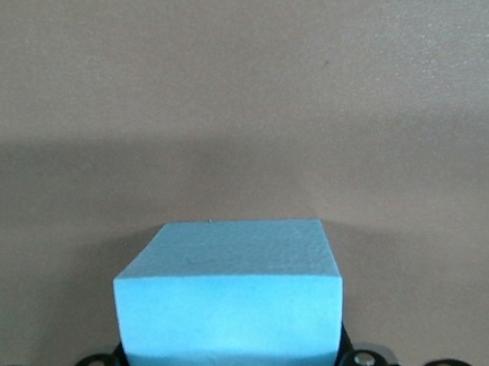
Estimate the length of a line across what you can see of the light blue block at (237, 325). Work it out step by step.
Actual size ≈ 5.6 cm
Edges: (120, 328), (339, 323)
Size in pixels = sqrt((339 - 120)^2 + (328 - 323)^2) = 219 px
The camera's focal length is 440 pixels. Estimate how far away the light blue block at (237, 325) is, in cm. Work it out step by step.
Depth = focal length * actual size / size in pixels = 440 * 5.6 / 219 = 11.3 cm
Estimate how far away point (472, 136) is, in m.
0.16
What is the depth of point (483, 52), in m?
0.16
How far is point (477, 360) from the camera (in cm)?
17.5
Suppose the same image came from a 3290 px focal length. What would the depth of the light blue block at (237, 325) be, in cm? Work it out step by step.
Depth = focal length * actual size / size in pixels = 3290 * 5.6 / 219 = 84.1 cm
